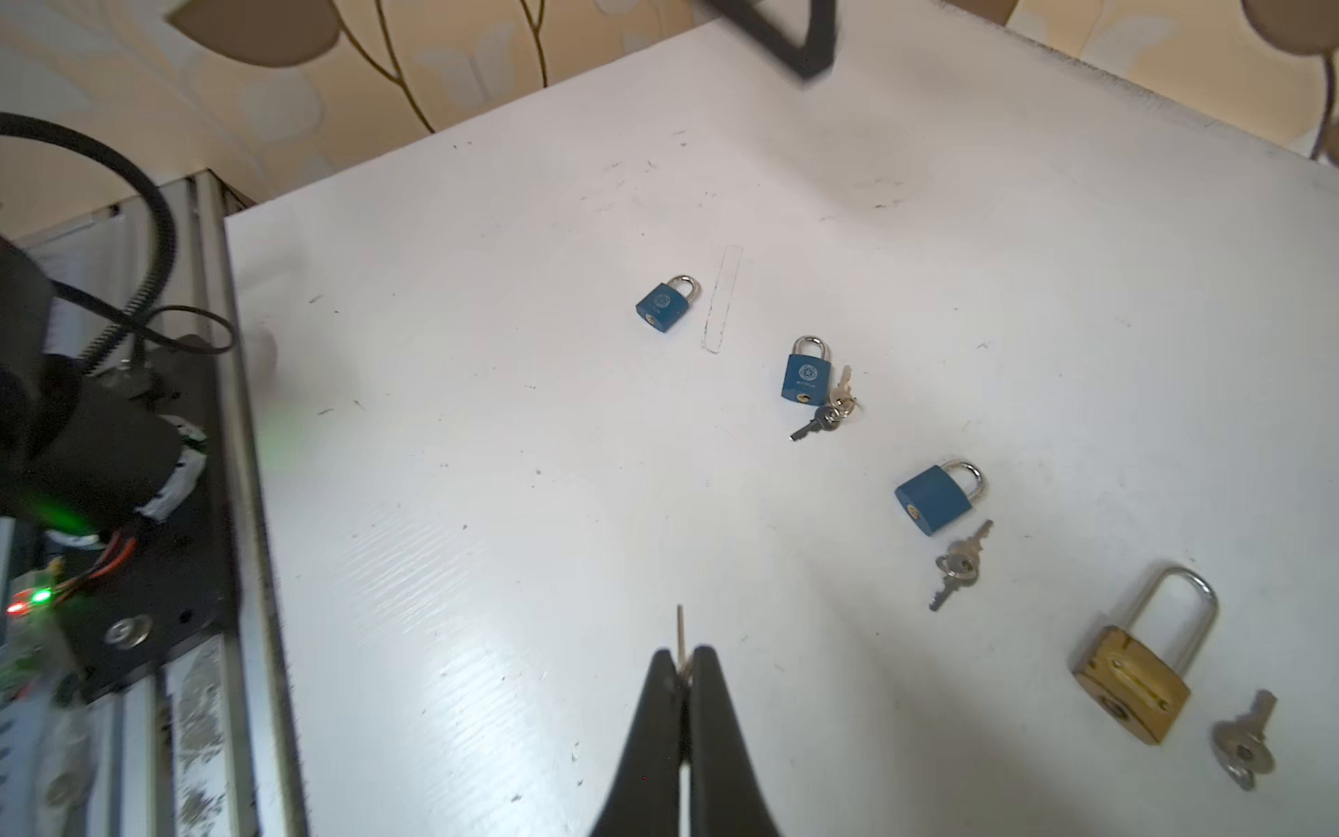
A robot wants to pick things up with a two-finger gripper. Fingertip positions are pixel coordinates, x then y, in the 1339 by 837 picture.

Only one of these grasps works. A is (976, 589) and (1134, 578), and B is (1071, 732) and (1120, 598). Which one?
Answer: B

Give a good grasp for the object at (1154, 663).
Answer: [[1091, 730], [1153, 637]]

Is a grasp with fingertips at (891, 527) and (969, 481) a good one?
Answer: Yes

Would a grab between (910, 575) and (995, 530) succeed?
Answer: No

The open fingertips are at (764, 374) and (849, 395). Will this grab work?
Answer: Yes

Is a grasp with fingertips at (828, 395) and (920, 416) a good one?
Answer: No

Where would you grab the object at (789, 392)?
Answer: [[765, 373], [848, 394]]

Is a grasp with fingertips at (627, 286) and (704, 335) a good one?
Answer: Yes

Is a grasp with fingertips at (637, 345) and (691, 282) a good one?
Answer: Yes

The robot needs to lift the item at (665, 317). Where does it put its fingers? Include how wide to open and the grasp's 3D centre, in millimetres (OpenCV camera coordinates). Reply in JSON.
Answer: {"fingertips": [[640, 292], [689, 329]], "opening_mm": 46, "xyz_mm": [-15, -58, 306]}

